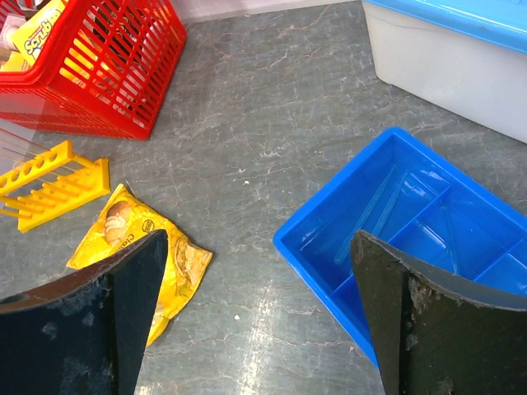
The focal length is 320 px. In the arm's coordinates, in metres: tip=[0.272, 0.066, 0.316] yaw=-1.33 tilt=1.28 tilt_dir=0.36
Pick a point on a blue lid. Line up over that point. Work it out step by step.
Blue lid: pixel (492, 20)
Where the gripper would land: (340, 288)
Gap right in the picture ≈ 0.165 m
Gap up in the picture ≈ 0.192 m
Picture right, in the arm's axes = (cos(yaw), sin(yaw)) = (cos(-1.33), sin(-1.33)) = (0.238, -0.971)
Picture up, in the arm's axes = (-sin(yaw), cos(yaw)) = (0.971, 0.238)
Move = gap right × picture right + gap up × picture up = 0.165 × (0.238, -0.971) + 0.192 × (0.971, 0.238) = (0.226, -0.115) m
New position = tip + move = (0.272, 0.066) + (0.226, -0.115) = (0.498, -0.049) m
Distance to move = √(0.226² + (-0.115)²) = 0.254 m
Lined up already (within 0.02 m)? 0.254 ≥ 0.02, so no
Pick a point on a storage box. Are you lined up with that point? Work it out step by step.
Storage box: pixel (454, 53)
Where the gripper would land: (340, 288)
Gap right in the picture ≈ 0.152 m
Gap up in the picture ≈ 0.219 m
Picture right, in the arm's axes = (cos(yaw), sin(yaw)) = (cos(-1.33), sin(-1.33)) = (0.238, -0.971)
Picture up, in the arm's axes = (-sin(yaw), cos(yaw)) = (0.971, 0.238)
Move = gap right × picture right + gap up × picture up = 0.152 × (0.238, -0.971) + 0.219 × (0.971, 0.238) = (0.249, -0.095) m
New position = tip + move = (0.272, 0.066) + (0.249, -0.095) = (0.521, -0.029) m
Distance to move = √(0.249² + (-0.095)²) = 0.267 m
Lined up (within 0.02 m)? 0.267 ≥ 0.02, so no
